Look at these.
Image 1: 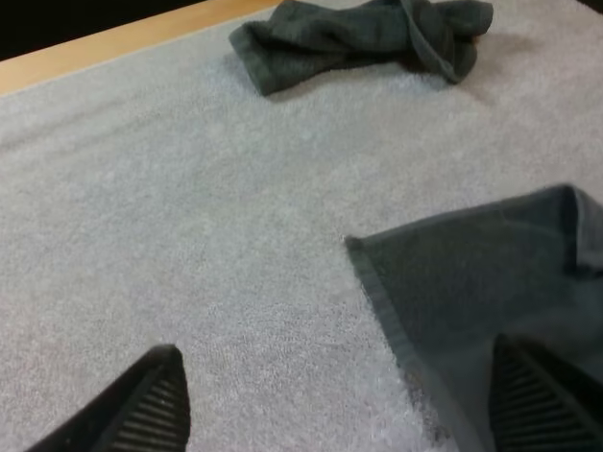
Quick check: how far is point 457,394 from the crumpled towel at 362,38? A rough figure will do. 0.36m
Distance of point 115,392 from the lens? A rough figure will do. 0.08m
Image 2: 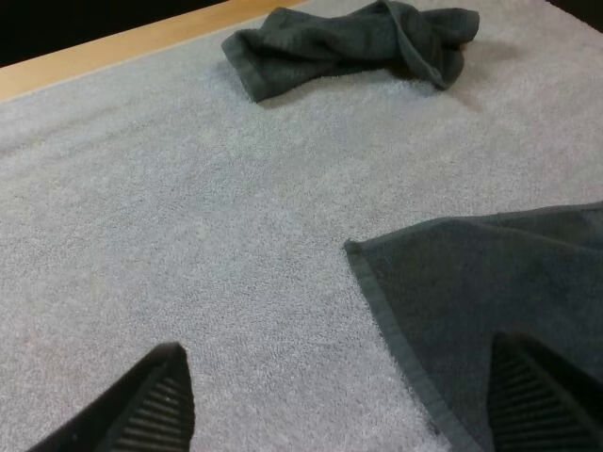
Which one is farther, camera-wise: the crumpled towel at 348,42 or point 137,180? The crumpled towel at 348,42
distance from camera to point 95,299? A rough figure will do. 0.42m
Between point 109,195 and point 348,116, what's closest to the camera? Point 109,195
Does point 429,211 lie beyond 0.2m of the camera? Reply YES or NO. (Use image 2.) YES
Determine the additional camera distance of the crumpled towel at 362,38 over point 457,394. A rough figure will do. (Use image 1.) 0.20m
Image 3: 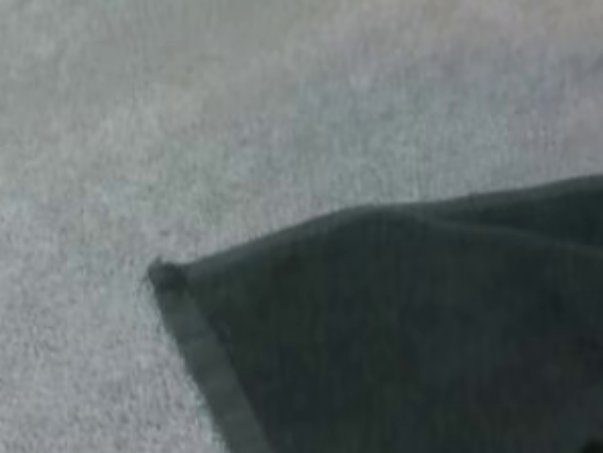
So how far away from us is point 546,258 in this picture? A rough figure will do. 0.48m
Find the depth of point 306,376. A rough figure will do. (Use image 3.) 0.43m
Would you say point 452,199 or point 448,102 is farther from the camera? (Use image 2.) Point 448,102
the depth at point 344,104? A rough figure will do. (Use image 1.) 0.56m
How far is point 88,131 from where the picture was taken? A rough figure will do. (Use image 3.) 0.50m
